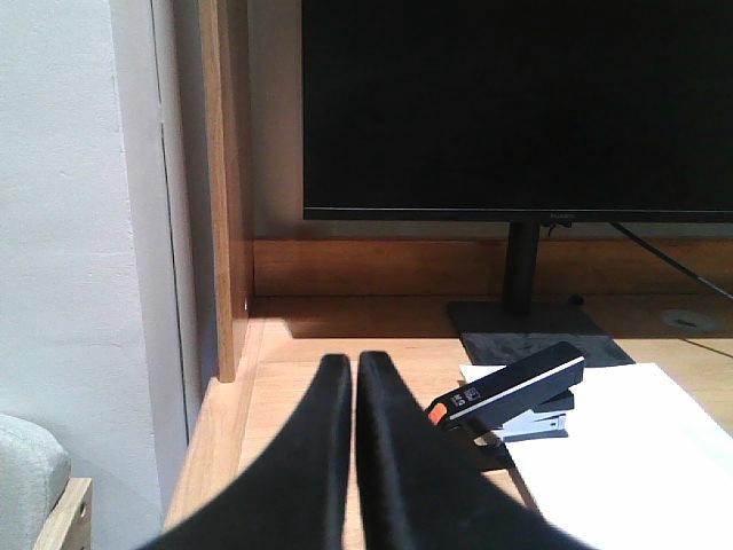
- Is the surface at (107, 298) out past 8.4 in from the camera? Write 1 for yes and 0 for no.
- 1
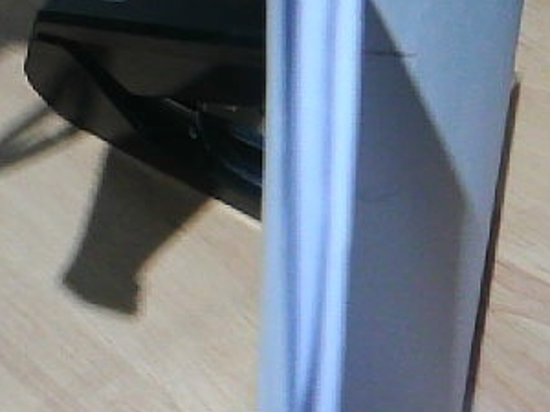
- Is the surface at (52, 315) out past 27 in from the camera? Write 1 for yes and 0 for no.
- 0
